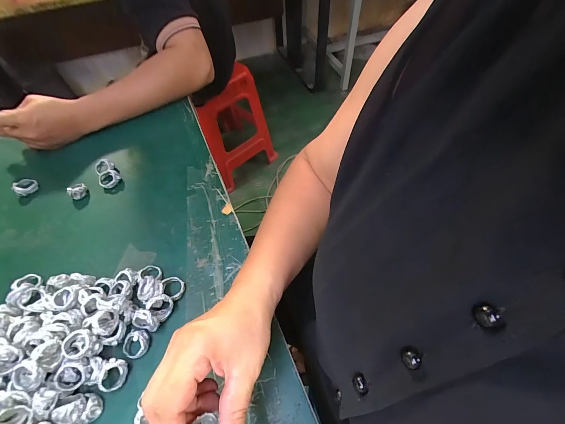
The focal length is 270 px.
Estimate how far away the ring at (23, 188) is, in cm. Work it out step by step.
Edges: (11, 187), (38, 187)
Real span ≈ 4.2 cm
Span in pixels = 38 − 11 = 27 px
Depth = focal length × real span ÷ span in pixels = 270 × 4.2 ÷ 27 = 42.0 cm
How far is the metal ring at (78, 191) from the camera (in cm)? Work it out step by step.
Edges: (66, 191), (88, 191)
Real span ≈ 3.2 cm
Span in pixels = 88 − 66 = 22 px
Depth = focal length × real span ÷ span in pixels = 270 × 3.2 ÷ 22 = 39.3 cm
